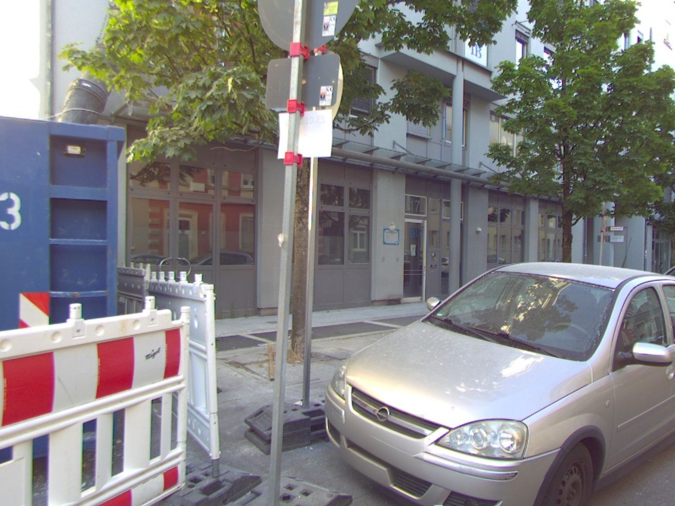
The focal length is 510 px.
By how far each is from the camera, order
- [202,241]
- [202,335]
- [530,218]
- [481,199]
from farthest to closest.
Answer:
[530,218]
[481,199]
[202,241]
[202,335]

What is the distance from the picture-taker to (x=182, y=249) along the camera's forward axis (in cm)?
983

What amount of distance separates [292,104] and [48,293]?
5.95 ft

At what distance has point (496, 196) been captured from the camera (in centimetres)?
1687

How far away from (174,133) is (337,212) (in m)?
9.08

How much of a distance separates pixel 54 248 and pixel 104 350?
4.21 m

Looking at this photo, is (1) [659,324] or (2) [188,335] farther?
(2) [188,335]

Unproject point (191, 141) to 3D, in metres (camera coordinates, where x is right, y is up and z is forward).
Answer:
(-2.81, 2.07, 9.92)

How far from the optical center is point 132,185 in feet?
30.2

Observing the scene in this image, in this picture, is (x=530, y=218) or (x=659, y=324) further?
(x=530, y=218)

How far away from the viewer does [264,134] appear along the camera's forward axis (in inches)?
227

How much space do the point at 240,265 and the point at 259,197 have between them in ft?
4.79

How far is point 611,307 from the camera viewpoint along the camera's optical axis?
3283mm

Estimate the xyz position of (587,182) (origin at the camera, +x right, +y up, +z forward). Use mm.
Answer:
(4759, 1292, 9499)

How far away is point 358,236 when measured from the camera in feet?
42.3

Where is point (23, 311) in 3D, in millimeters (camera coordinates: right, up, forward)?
(-1787, -319, 2956)

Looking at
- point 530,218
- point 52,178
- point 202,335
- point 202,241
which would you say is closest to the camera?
point 52,178

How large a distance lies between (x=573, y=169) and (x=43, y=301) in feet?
35.0

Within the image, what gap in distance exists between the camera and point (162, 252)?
957 cm

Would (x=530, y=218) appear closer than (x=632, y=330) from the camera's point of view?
No

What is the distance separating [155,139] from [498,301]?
379 centimetres

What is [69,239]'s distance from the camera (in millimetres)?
3076

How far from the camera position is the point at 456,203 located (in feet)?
46.3
